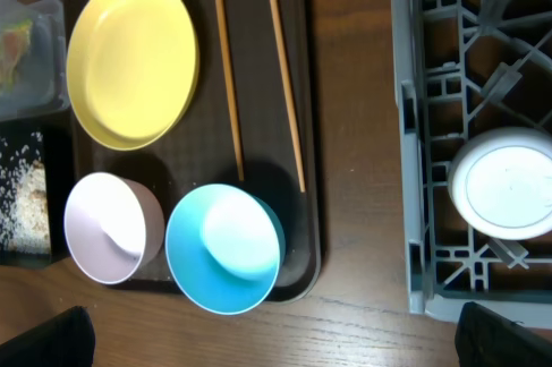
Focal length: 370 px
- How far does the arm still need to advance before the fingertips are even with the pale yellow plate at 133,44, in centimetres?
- 37.4 centimeters
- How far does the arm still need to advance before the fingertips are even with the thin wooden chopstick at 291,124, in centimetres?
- 26.8 centimeters
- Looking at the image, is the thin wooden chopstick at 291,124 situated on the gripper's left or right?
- right
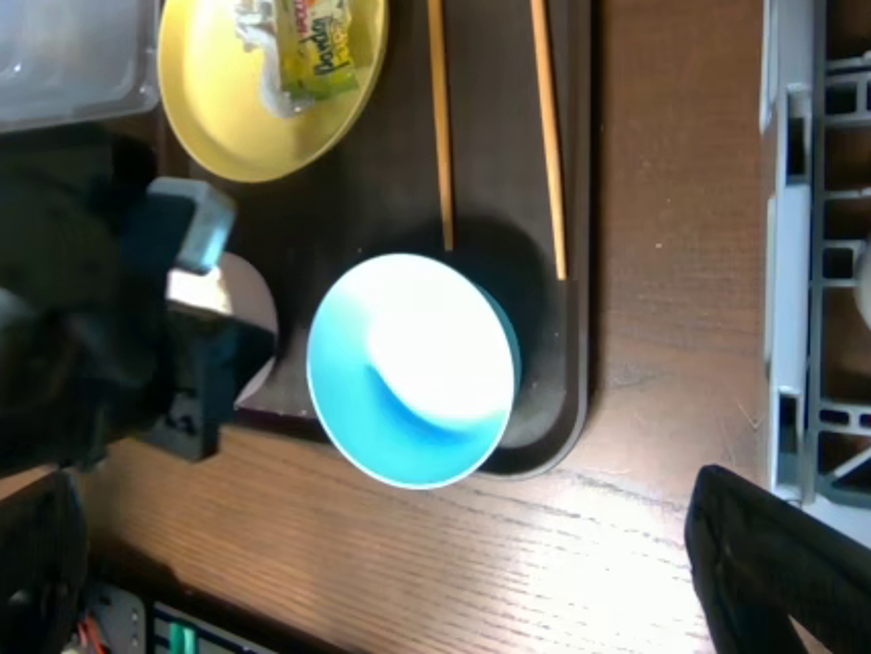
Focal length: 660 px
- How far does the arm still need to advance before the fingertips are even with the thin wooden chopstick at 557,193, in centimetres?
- 25.1 centimeters
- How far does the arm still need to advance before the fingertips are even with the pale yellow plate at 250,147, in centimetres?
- 36.7 centimeters
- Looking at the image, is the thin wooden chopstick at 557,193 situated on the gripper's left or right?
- right
